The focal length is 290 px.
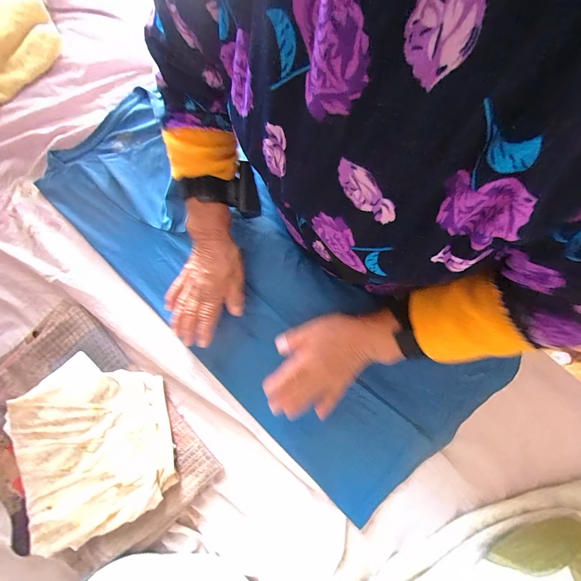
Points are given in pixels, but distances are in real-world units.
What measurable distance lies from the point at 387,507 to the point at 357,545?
0.060 meters

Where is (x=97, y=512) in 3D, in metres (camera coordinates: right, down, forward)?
(-0.238, 0.273, 0.354)

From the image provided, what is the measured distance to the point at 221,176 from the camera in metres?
0.355

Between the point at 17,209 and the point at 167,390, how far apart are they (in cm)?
38.2

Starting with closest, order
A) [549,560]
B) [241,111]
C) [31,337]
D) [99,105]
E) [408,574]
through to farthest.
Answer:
[241,111] < [549,560] < [408,574] < [31,337] < [99,105]

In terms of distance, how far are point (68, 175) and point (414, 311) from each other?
1.807 feet

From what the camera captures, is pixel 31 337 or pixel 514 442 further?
pixel 31 337

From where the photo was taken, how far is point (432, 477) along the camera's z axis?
1.244 feet

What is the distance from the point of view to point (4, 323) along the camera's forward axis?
0.453m

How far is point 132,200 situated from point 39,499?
41.6 centimetres

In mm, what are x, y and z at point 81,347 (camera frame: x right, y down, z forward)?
(-302, 83, 417)

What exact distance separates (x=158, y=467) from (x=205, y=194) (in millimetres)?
349

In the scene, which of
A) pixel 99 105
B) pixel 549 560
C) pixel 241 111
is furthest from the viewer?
pixel 99 105

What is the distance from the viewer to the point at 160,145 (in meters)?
0.469

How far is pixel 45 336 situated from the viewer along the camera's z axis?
41.5cm

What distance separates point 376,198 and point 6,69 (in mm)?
653

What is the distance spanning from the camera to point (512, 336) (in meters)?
0.247

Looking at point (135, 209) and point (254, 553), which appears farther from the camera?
point (135, 209)

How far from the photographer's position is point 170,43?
0.273 m

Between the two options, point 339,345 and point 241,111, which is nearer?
point 241,111

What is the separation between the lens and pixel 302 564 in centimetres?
37.2

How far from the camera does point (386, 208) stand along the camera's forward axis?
19.8 centimetres

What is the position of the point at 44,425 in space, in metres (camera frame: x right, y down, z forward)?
(-0.314, 0.172, 0.368)
